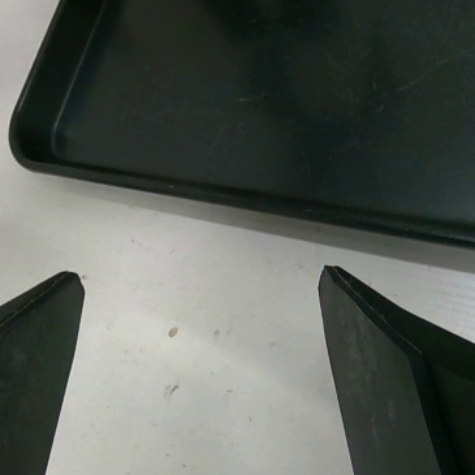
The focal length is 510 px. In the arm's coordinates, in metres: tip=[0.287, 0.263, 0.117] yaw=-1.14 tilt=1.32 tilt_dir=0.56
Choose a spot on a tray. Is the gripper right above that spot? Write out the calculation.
Tray: pixel (345, 67)
Where the gripper would land: (306, 334)
Offset right in the image: about 0.036 m
Offset up in the image: about 0.130 m
Image right, in the arm's axes = (cos(yaw), sin(yaw)) = (cos(-1.14), sin(-1.14)) = (0.418, -0.909)
Image up, in the arm's axes = (-sin(yaw), cos(yaw)) = (0.909, 0.418)
Move = offset right * image right + offset up * image up = 0.036 * (0.418, -0.909) + 0.130 * (0.909, 0.418) = (0.133, 0.022) m
Goal = tip + move = (0.287, 0.263) + (0.133, 0.022) = (0.420, 0.285) m
Distance to move = sqrt(0.133^2 + 0.022^2) = 0.135 m
Lined up (within 0.02 m)? 0.135 >= 0.02, so no
